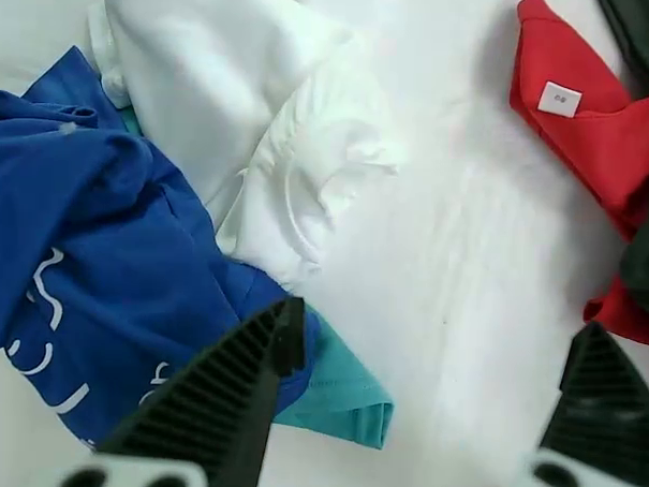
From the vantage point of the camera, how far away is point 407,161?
0.26 meters

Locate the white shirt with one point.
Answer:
[253,96]

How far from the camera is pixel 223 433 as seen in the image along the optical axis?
8.8 centimetres

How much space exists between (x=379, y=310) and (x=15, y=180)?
7.10 inches

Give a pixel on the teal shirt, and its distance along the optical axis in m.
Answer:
[345, 395], 0.261 m

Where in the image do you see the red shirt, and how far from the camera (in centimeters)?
[598,126], 21.2 centimeters

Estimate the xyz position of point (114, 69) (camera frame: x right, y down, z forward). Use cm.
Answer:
(-10.7, -8.9, 24.9)

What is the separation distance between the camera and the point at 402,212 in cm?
26.1

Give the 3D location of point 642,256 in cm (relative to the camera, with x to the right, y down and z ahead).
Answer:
(14.1, 0.6, 21.4)

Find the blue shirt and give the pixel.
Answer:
(104, 233)

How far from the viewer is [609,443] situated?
0.08 m

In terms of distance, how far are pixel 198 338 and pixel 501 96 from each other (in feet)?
0.61

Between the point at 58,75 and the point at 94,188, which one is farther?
the point at 58,75

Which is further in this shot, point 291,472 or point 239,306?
point 291,472

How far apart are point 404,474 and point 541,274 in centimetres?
13.6

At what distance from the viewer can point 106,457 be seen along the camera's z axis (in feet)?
0.25

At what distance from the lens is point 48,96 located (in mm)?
253

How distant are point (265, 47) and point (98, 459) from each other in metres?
0.19

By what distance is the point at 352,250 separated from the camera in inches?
10.55

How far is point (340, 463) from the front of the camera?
28.3 cm
